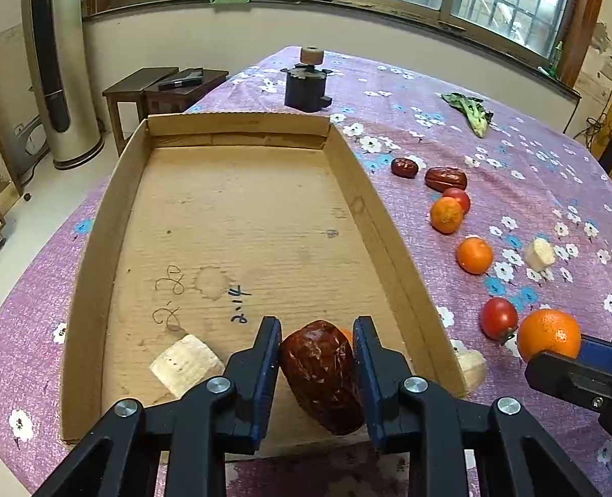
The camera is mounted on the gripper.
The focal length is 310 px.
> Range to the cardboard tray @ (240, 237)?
0.231 metres
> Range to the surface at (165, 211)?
0.237 metres
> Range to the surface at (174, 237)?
0.221 metres
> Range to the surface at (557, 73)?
0.936 metres
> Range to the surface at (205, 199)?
0.253 metres
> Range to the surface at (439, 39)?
1.036 metres
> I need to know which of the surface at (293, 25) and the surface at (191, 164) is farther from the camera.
the surface at (293, 25)
